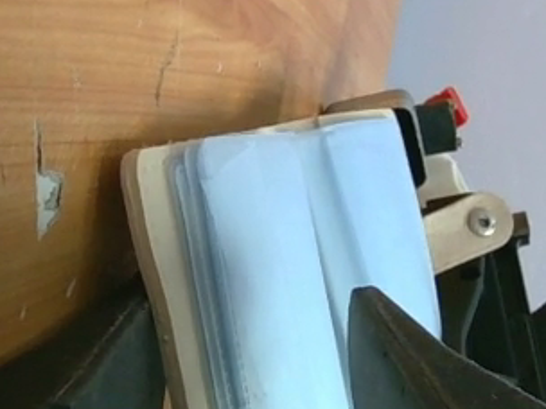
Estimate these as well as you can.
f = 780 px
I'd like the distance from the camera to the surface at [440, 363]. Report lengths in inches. 4.0 in
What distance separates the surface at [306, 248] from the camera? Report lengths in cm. 17.5 cm
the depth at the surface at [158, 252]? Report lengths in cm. 13.0 cm
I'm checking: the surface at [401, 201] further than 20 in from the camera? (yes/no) no
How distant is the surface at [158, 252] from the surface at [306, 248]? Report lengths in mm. 52 mm
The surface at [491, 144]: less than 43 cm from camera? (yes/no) no
